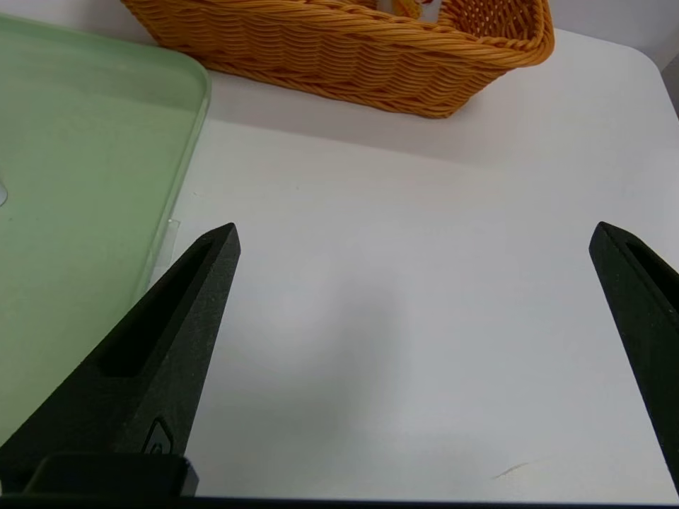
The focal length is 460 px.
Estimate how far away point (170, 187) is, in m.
0.274
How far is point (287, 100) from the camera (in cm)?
33.4
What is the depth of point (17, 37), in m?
0.304
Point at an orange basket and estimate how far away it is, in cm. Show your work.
Position in the image: (330, 48)
Endpoints: (196, 59), (545, 59)
Size in the image = 545 - 196 = 349 px
True size ~ 23.3 cm
Distance from the camera = focal length * true size / size in the image = 460 * 23.3 / 349 = 30.7 cm
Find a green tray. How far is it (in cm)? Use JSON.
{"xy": [73, 104], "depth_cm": 28.8}
